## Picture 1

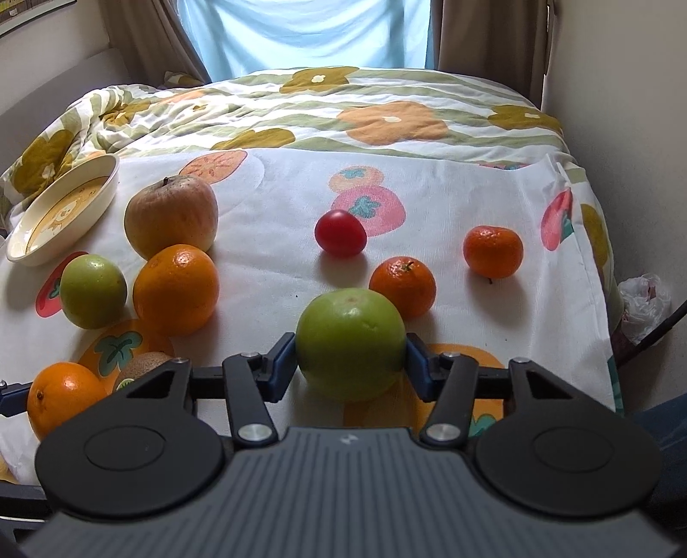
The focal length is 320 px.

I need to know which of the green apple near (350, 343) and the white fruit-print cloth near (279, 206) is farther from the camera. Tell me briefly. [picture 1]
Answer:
That would be the white fruit-print cloth.
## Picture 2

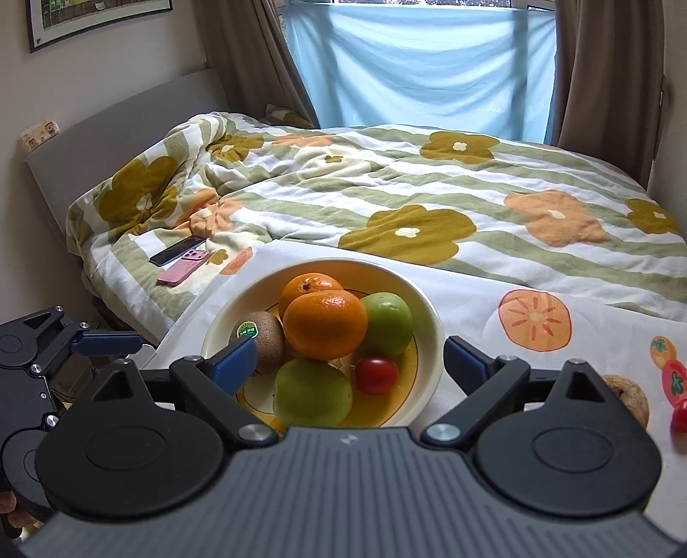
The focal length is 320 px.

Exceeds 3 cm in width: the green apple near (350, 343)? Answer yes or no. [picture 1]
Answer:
yes
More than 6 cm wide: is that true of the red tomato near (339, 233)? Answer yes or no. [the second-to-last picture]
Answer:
no
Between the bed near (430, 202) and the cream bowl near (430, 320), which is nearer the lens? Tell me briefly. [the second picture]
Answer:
The cream bowl sits closer.
